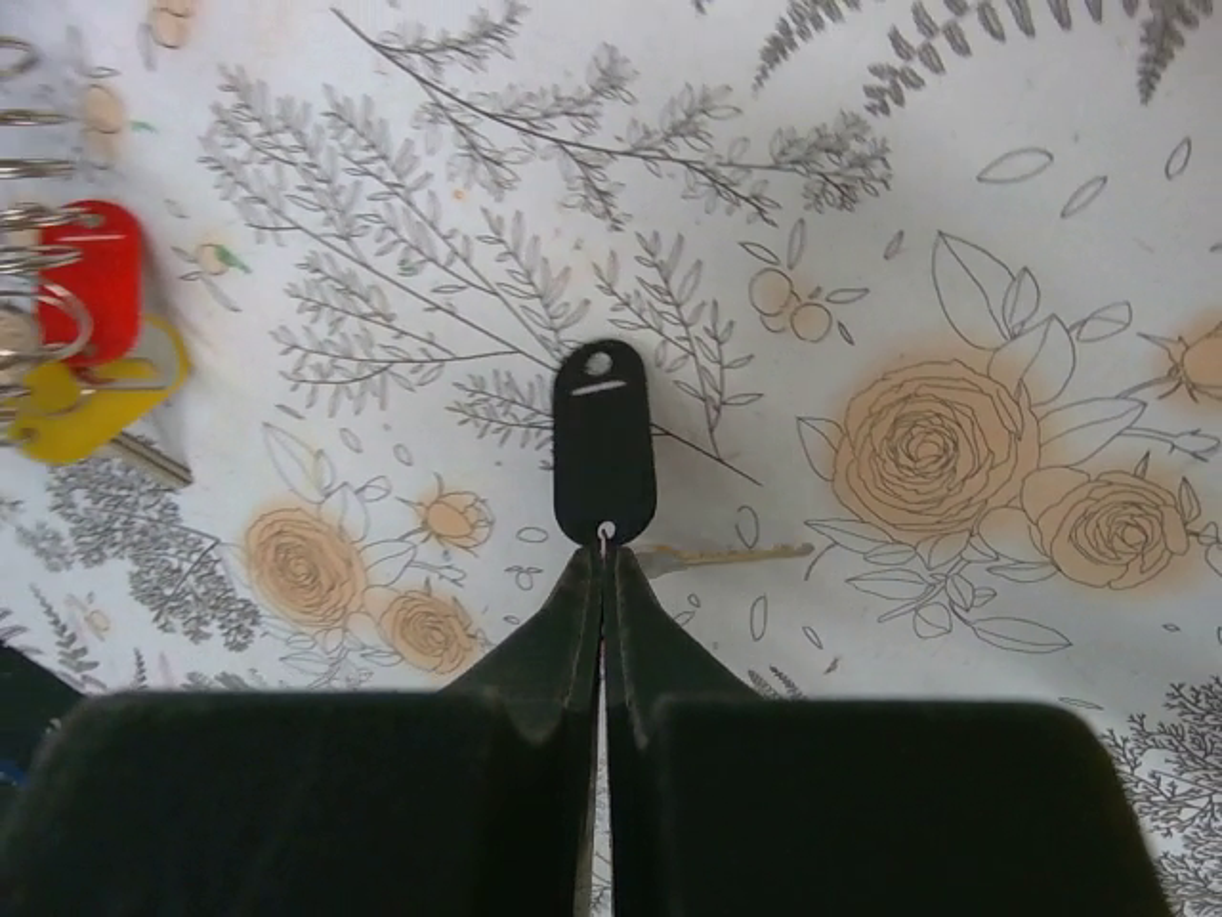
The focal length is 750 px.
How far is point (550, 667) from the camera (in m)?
0.086
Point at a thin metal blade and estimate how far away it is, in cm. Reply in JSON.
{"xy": [726, 558], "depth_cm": 18.2}
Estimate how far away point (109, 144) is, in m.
0.186
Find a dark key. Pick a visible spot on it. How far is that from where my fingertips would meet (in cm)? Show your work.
Where the fingertips would meet: at (604, 563), depth ~ 14.9 cm
Dark key: at (606, 440), depth ~ 16.0 cm
Ahead = object depth - fingertip depth = 16.0 - 14.9 = 1.1 cm
Right of the fingertips ~ 0.0 cm
Down from the fingertips ~ -2.5 cm
Distance = sqrt(ahead**2 + right**2 + down**2) = sqrt(1.1**2 + 0.0**2 + (-2.5)**2) = 2.7 cm
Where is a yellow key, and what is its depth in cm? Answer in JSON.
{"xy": [77, 409], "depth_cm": 17.7}
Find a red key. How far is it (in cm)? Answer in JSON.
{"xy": [86, 268], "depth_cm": 17.6}
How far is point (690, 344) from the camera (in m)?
0.166
